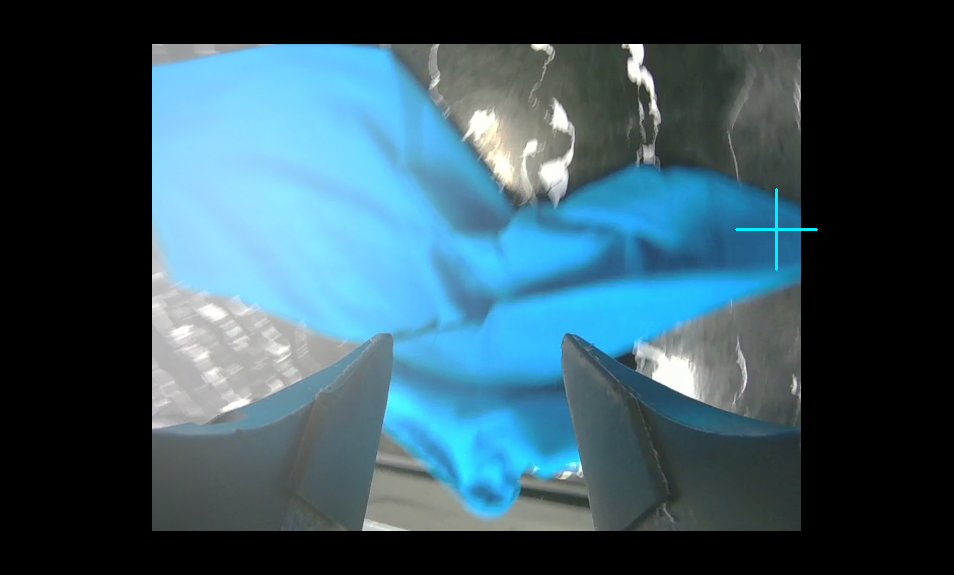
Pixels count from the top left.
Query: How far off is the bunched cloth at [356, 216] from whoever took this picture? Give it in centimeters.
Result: 26.0
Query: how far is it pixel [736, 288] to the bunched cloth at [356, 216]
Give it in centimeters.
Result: 21.7
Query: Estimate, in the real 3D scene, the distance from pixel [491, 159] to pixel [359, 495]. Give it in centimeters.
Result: 16.9
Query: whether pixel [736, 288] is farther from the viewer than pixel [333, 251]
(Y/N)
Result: N
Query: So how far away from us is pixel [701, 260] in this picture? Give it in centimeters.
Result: 19.1
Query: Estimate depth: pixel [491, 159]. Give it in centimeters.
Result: 21.3
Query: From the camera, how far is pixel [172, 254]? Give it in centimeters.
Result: 34.3
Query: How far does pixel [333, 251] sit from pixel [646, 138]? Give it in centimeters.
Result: 21.3
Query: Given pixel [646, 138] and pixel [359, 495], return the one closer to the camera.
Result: pixel [359, 495]
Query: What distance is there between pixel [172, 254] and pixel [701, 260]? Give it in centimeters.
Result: 40.6
